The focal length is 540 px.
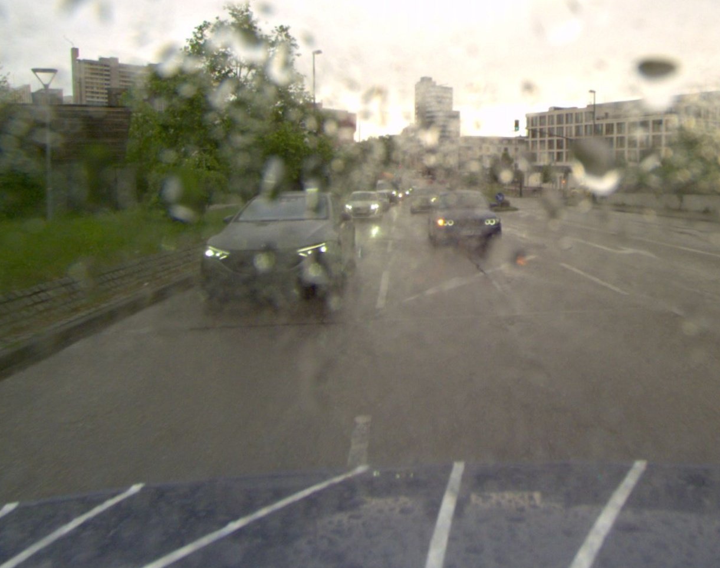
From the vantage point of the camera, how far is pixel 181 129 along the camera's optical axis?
130ft

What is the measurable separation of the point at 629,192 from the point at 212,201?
3242 cm

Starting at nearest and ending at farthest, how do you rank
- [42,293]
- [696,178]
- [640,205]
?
[42,293] < [696,178] < [640,205]

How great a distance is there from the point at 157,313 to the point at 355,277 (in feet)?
11.2

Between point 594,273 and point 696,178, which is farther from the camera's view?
point 696,178

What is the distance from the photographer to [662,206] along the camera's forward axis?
3066cm

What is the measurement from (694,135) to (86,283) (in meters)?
76.2

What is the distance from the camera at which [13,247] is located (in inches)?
354

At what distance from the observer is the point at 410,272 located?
10.4 m

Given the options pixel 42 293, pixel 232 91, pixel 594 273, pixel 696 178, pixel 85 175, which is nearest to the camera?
pixel 42 293

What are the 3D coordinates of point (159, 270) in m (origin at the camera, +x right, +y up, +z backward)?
(-3.30, 0.32, -10.14)

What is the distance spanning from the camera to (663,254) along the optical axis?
11046mm

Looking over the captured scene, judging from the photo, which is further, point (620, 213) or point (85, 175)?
point (85, 175)

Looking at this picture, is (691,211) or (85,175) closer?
(691,211)

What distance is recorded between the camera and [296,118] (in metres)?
41.2

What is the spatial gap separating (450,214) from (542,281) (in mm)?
5251

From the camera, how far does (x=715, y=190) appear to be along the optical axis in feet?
80.1

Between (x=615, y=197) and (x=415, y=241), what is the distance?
3013 centimetres

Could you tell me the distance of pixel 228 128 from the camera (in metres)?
37.2

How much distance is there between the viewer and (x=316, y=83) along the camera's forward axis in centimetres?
3368

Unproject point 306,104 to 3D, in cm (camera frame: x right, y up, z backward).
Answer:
(-367, 1316, -3918)

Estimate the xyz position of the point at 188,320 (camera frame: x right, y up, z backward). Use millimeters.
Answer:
(-2098, -405, -7669)

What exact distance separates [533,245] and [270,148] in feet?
87.4
